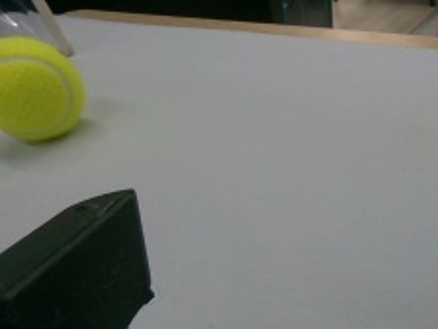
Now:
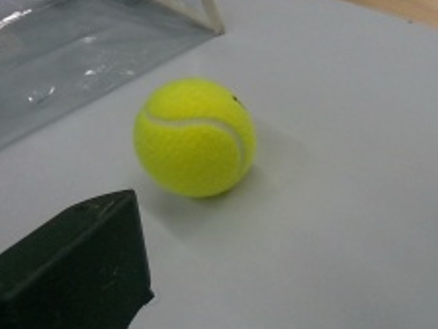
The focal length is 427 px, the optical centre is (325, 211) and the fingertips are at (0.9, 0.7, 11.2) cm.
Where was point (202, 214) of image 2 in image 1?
[34, 152]
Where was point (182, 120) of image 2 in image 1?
[7, 57]
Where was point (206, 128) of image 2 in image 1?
[29, 63]
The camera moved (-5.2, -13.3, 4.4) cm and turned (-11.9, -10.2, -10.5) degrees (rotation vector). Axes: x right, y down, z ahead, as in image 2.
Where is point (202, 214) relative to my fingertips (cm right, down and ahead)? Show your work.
Same point in image 1: (34, 152)
Lens distortion: small
Corrected for the turn = (34, 152) rotated by (11.9, 10.2, 10.5) degrees = (143, 24)
Disparity in y = 24 - 214 = -190 px
Pixels from centre = 24 - 211 = -187 px
Depth = (focal length · move down - pixels from centre · move ahead) / disparity = (427 · (-13.3) - (-187) · 4.4) / (-190) = (-5679.1 - (-822.8)) / (-190) = -4856.3 / (-190) = 25.6 cm
Right of the camera = (x - centre x) · depth / focal length = (202 - 325) · 25.6 / 427 = -7.4 cm
Down from the camera = (y - centre y) · depth / focal length = (214 - 211) · 25.6 / 427 = 0.2 cm
From the fingertips = (right, down, depth) - fingertips = (-7.4, 0.2, 25.6) - (0.9, 0.7, 11.2) = (-8.3, -0.5, 14.4) cm
Would closing now pinch that exact spot? no
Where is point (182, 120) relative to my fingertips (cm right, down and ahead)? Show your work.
Same point in image 1: (7, 57)
Lens distortion: small
Corrected for the turn = (7, 57) rotated by (11.9, 10.2, 10.5) degrees = (125, -80)
Disparity in y = -80 - 120 = -200 px
Pixels from centre = -80 - 211 = -291 px
Depth = (focal length · move down - pixels from centre · move ahead) / disparity = (427 · (-13.3) - (-291) · 4.4) / (-200) = (-5679.1 - (-1280.4)) / (-200) = -4398.7 / (-200) = 22.0 cm
Right of the camera = (x - centre x) · depth / focal length = (182 - 325) · 22.0 / 427 = -7.4 cm
Down from the camera = (y - centre y) · depth / focal length = (120 - 211) · 22.0 / 427 = -4.7 cm
From the fingertips = (right, down, depth) - fingertips = (-7.4, -4.7, 22.0) - (0.9, 0.7, 11.2) = (-8.3, -5.4, 10.8) cm
Would closing now pinch that exact spot? no
